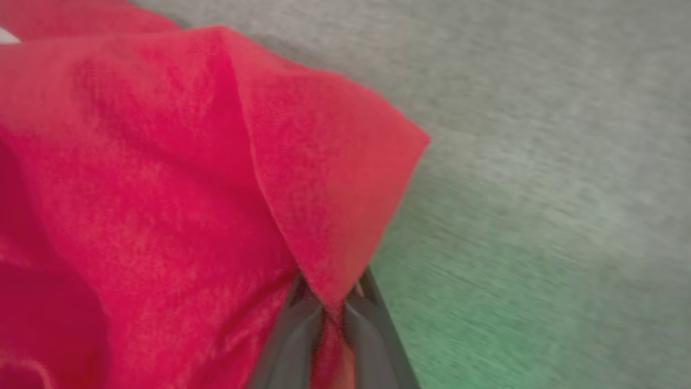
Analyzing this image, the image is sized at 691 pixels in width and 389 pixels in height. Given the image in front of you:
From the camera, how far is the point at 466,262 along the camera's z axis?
105 mm

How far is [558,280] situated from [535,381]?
0.113 feet

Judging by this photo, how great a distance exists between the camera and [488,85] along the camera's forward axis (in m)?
0.10

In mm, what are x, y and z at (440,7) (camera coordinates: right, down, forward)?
(32, -63, 107)

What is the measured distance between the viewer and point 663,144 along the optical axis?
99mm

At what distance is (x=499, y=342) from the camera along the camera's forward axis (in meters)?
0.10

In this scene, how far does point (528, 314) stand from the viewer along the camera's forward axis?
4.04 inches

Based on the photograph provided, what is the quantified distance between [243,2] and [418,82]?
0.07m

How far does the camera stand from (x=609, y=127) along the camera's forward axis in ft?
0.33

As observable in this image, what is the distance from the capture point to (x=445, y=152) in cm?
10.5

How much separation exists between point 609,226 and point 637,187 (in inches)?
0.57

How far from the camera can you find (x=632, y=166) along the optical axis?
0.327 ft

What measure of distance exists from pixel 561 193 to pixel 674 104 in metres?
0.04

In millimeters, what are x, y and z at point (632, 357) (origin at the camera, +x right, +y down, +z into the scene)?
(91, 52, 99)

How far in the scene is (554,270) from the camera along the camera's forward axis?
0.10 meters

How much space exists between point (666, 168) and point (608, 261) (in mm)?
34

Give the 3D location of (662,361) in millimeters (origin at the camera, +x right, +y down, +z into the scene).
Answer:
(100, 53, 98)

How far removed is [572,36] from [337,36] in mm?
76
